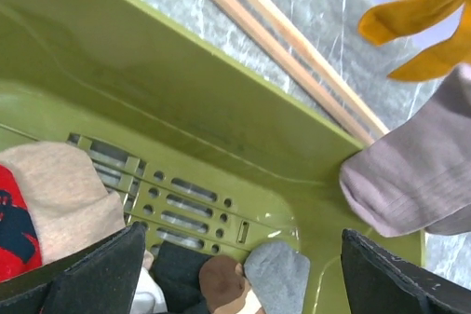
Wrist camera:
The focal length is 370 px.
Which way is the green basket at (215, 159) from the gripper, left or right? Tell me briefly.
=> The answer is left.
